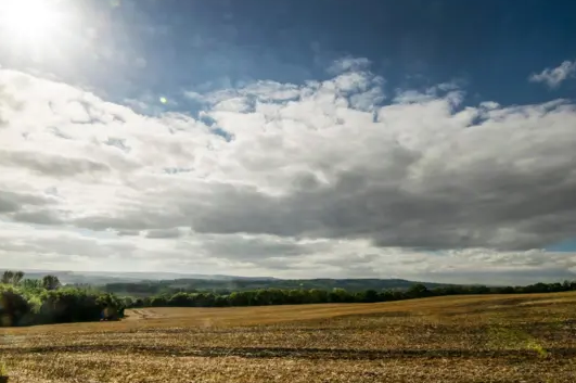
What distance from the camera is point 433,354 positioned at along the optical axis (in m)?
36.6

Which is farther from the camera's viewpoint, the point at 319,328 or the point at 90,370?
the point at 319,328

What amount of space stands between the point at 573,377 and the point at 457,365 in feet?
23.0

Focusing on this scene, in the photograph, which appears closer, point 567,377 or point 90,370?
point 567,377

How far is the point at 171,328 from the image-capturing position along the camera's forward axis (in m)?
69.9

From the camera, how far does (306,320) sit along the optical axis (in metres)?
70.9

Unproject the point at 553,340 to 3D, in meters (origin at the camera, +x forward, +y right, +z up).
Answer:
(40.53, 22.76, -12.74)

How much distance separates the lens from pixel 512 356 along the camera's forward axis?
1314 inches

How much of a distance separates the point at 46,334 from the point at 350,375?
53.2 meters

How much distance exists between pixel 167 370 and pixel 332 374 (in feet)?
37.0

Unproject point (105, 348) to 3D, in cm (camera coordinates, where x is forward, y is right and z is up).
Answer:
(4592, -1758, -1519)

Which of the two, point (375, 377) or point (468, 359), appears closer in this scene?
point (375, 377)

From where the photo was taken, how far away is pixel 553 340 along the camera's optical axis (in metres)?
40.5

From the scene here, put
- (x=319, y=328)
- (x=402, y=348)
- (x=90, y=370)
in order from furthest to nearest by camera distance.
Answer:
(x=319, y=328) → (x=402, y=348) → (x=90, y=370)

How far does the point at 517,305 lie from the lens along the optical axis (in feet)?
237

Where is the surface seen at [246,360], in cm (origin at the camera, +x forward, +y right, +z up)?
(3675, -318, -1309)

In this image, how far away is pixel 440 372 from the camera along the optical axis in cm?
2836

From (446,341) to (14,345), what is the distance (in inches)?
1742

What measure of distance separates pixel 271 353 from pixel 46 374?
1761cm

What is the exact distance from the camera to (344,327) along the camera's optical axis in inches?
2347

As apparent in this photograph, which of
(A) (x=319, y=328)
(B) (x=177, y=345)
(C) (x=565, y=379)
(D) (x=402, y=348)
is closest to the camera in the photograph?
(C) (x=565, y=379)

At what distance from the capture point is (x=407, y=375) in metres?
27.7

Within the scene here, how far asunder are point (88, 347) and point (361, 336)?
2759 cm
